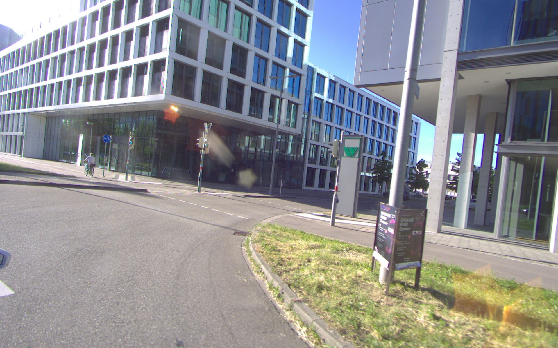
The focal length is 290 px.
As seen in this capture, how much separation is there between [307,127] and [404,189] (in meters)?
39.4

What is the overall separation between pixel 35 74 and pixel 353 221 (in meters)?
50.8

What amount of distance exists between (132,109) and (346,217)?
24503 mm

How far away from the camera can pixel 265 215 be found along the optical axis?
12171 mm

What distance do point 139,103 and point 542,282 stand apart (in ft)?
93.6

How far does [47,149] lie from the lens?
44.6 metres

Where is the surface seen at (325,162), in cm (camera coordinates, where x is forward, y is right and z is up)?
(4654, 742, 295)

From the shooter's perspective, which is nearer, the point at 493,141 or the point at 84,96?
the point at 493,141

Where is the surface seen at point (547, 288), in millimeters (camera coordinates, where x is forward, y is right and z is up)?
(5969, 5573, -2150)

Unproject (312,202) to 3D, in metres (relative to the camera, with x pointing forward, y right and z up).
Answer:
(21.41, 2.43, -1.52)

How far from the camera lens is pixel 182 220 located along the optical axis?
8409mm

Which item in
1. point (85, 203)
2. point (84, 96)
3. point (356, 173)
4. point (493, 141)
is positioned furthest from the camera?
point (84, 96)

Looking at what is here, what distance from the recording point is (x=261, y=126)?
1217 inches

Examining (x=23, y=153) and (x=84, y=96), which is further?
(x=23, y=153)

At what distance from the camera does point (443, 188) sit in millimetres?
12301

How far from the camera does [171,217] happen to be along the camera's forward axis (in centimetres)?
871

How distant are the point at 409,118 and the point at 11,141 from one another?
64143 millimetres

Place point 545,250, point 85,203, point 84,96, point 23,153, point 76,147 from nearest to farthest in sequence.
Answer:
point 85,203 → point 545,250 → point 84,96 → point 76,147 → point 23,153

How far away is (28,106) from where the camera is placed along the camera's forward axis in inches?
1695

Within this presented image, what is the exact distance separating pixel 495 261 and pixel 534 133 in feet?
24.9

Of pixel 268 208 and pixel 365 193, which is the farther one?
pixel 365 193

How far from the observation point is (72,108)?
111 feet

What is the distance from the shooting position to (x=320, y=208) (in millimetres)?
18405
